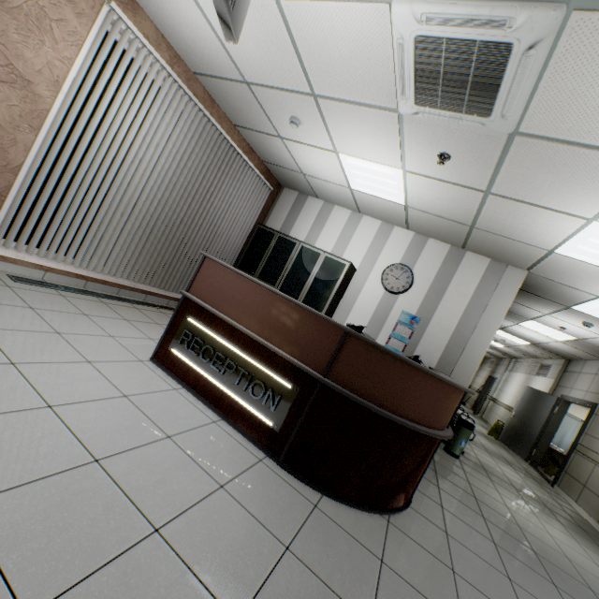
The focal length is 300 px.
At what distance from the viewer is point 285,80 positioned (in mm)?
3287

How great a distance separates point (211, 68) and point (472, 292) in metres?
5.10

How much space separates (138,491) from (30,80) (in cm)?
380

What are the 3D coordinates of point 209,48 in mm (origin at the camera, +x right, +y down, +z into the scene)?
(-1029, -2863, 3412)

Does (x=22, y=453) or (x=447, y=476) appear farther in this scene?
(x=447, y=476)

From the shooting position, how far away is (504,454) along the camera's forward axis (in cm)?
795

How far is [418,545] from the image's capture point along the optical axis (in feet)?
7.36

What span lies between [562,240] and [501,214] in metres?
0.76

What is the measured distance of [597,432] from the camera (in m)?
6.42

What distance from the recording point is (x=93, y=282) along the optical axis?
4203 millimetres

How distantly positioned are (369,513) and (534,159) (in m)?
3.31

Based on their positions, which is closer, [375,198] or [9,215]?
[9,215]

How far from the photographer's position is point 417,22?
200 cm

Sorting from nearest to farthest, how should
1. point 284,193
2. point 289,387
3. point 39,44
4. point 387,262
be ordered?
point 289,387 → point 39,44 → point 387,262 → point 284,193

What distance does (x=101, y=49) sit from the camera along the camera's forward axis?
317cm

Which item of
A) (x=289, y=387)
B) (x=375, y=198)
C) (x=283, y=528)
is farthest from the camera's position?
(x=375, y=198)

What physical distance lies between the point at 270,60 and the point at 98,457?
3732mm

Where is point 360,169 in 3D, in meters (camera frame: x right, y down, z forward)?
(0.89, -1.89, 4.36)

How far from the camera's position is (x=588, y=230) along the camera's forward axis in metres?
3.21

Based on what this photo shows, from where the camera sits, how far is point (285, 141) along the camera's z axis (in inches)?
184

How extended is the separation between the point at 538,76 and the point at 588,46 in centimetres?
30

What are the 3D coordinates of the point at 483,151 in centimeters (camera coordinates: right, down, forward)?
(176, -142, 287)

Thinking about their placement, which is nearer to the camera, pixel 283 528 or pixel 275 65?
pixel 283 528
